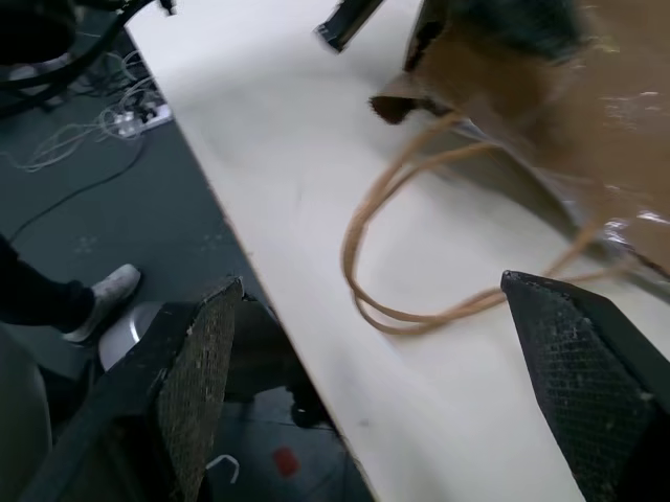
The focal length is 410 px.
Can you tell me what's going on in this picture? Two dark gripper fingers reach over a white table toward a brown paper bag with looped cord handles, while cables and someone's foot can be seen on the floor below.
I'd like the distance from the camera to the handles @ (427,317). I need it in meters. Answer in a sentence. The camera is separated from the handles @ (427,317) by 0.194 meters.
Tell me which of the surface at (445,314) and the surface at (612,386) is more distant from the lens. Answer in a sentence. Between the surface at (445,314) and the surface at (612,386), the more distant from the lens is the surface at (445,314).
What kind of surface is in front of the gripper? It is a plain white tabletop, with a dark floor visible beyond its edge.
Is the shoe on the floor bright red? No, it's a pale grey or whitish shoe.
